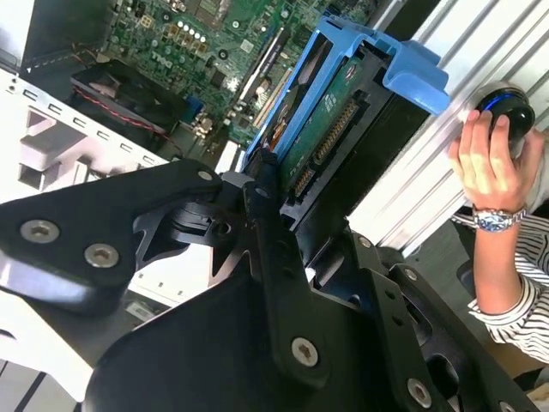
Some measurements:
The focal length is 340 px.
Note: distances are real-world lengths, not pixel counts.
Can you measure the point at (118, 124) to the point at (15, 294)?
I get 11.1 in.
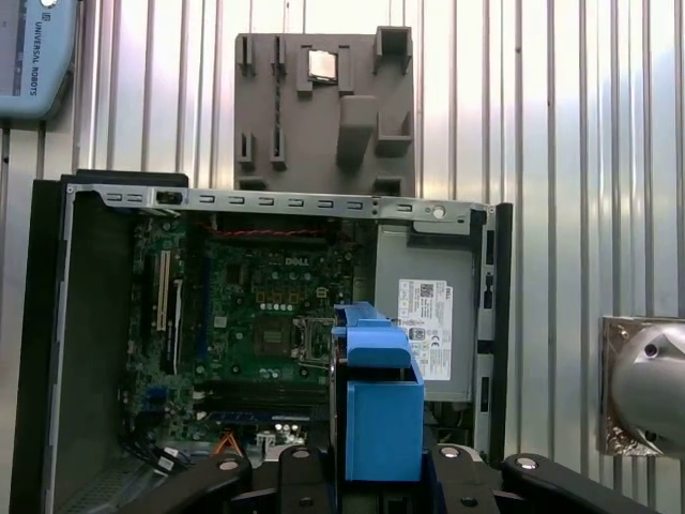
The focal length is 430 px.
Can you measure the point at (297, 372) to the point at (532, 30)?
I get 19.4 in.
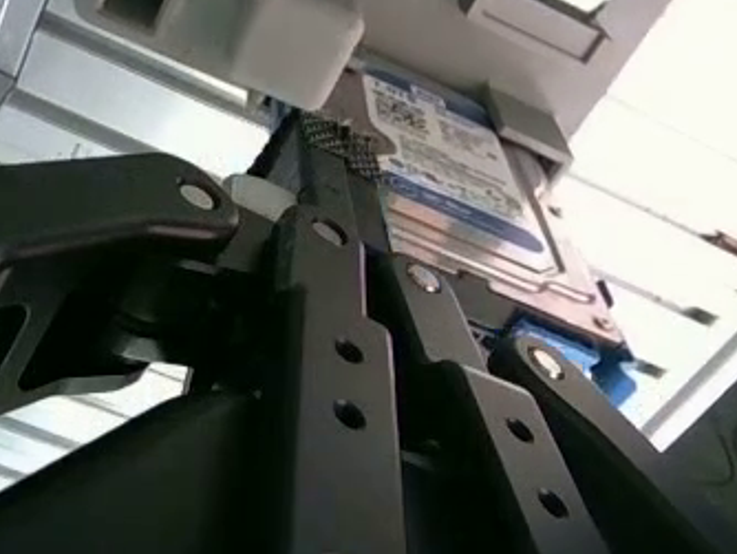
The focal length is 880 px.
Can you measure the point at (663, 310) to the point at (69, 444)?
I get 13.0 in.
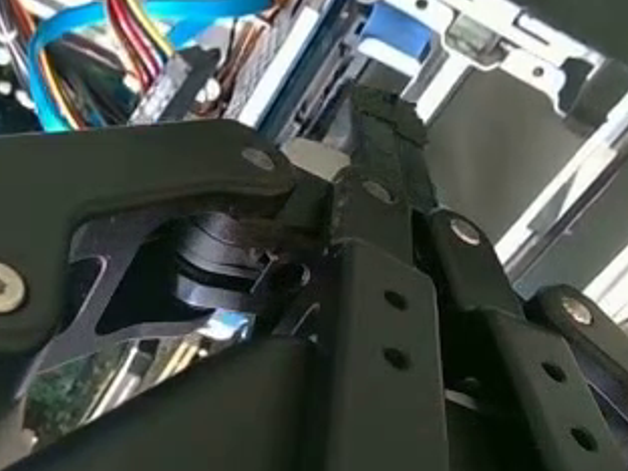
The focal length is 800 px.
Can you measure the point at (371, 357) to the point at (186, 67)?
I get 4.4 in.
